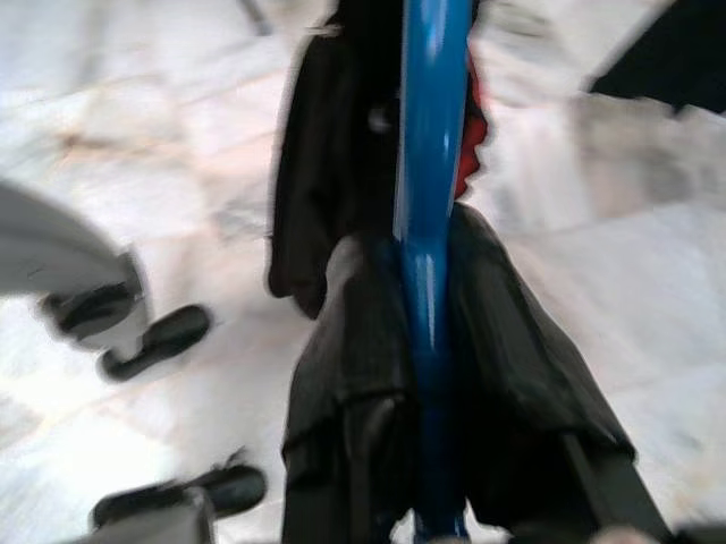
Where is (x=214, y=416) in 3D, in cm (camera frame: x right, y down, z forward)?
(-23.6, 24.3, 74.1)

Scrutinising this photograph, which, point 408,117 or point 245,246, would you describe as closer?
point 408,117

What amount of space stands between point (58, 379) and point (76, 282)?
1.614 ft

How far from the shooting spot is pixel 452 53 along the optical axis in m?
0.065

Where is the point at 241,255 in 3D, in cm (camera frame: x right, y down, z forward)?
(-21.8, -1.9, 83.6)

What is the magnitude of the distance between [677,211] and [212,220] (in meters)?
0.900

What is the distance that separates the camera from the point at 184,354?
77.5 centimetres

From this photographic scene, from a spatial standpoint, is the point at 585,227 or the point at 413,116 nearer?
the point at 413,116

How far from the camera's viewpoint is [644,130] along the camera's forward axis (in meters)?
0.947

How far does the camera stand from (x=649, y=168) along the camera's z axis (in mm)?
921

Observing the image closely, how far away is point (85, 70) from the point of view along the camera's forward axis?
961 mm

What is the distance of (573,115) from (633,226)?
0.260 metres

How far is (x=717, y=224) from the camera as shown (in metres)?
0.892

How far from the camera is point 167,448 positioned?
72.5 cm

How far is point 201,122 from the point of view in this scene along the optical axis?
926mm

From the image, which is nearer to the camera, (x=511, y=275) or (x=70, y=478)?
(x=511, y=275)

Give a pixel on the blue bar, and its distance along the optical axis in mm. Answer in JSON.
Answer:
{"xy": [428, 226], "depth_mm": 73}

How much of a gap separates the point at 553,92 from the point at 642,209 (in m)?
0.302
